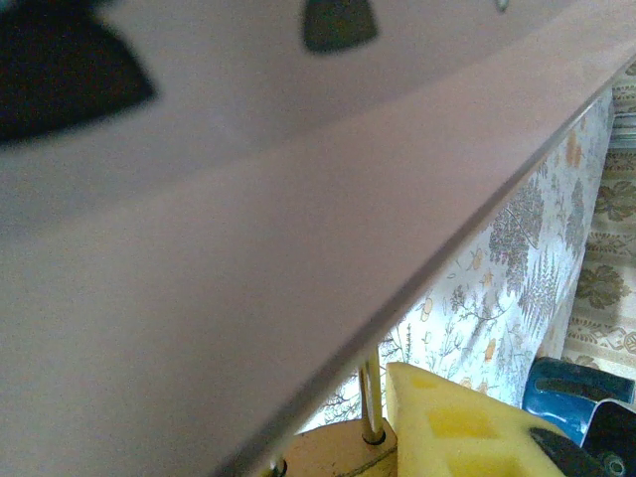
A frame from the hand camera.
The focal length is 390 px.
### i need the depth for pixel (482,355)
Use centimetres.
29.8 cm

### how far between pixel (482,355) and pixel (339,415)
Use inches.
10.6 in

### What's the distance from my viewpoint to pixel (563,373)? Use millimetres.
393 mm

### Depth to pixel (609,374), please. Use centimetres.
38.5 cm

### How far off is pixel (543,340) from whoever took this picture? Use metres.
0.450 m

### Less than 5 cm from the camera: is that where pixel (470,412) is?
no

